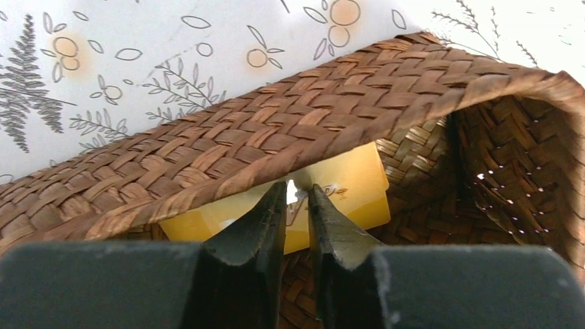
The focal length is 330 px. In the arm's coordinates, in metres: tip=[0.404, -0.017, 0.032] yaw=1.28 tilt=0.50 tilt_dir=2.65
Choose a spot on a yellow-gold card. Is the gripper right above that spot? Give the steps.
Yellow-gold card: pixel (350, 177)
Spot straight below the gripper: (296, 190)
Offset right in the picture ≈ 0.024 m
Offset up in the picture ≈ 0.006 m
Picture right, in the arm's axes = (cos(yaw), sin(yaw)) = (cos(1.28), sin(1.28)) = (0.287, 0.958)
Picture up, in the arm's axes = (-sin(yaw), cos(yaw)) = (-0.958, 0.287)
Move = offset right × picture right + offset up × picture up = 0.024 × (0.287, 0.958) + 0.006 × (-0.958, 0.287) = (0.001, 0.025) m
New position = tip + move = (0.404, -0.017) + (0.001, 0.025) = (0.405, 0.008) m
Length of the move = √(0.001² + 0.025²) = 0.025 m
Lined up (within 0.02 m)? 0.025 ≥ 0.02, so no
